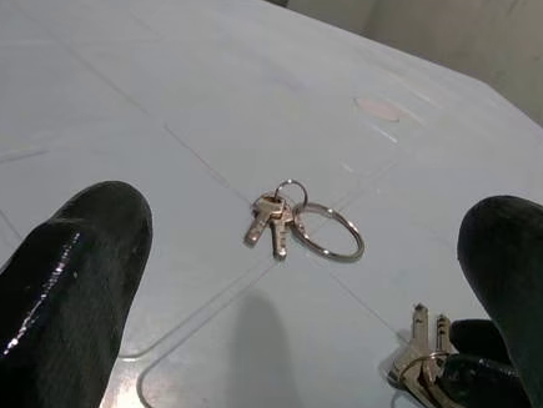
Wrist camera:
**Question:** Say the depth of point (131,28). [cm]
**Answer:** I'd estimate 43 cm.

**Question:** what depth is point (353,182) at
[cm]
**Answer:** Maybe 33 cm.

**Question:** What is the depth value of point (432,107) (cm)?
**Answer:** 61 cm, roughly.

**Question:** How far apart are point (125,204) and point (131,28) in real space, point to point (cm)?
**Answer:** That's roughly 39 cm.

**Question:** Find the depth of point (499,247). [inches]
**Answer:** It's 3 in away.

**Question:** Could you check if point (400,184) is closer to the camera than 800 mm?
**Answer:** Yep

